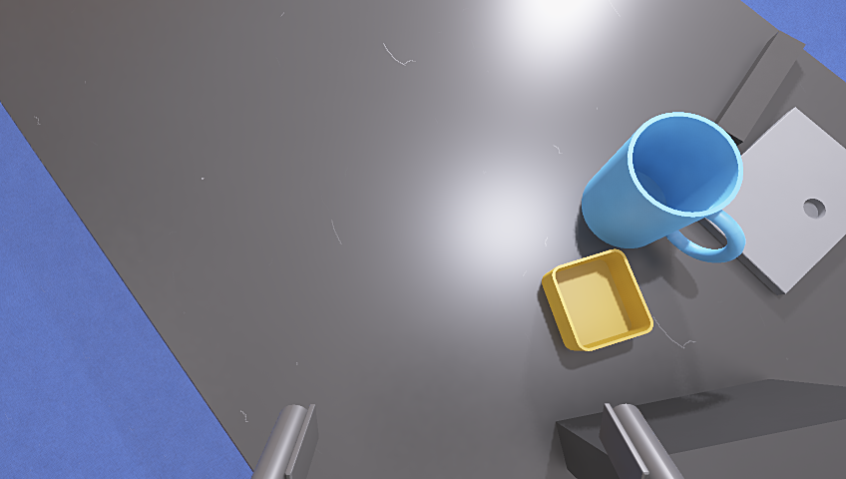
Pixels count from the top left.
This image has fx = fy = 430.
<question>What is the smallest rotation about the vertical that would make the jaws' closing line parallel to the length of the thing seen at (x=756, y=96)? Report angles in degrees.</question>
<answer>53</answer>
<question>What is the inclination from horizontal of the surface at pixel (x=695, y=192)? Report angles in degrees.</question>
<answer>90</answer>
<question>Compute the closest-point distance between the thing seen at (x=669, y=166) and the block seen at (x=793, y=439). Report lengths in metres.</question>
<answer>0.091</answer>
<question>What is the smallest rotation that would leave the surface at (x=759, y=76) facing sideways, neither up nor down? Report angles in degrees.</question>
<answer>90</answer>
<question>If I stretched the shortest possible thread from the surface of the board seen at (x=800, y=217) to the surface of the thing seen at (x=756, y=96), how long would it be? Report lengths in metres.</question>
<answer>0.008</answer>
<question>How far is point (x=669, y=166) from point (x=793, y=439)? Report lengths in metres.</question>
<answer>0.204</answer>
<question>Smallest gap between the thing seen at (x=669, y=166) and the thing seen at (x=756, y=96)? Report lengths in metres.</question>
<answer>0.068</answer>
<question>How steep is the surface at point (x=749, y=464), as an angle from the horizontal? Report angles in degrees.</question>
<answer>0</answer>
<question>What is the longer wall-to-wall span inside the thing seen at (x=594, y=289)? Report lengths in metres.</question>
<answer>0.061</answer>
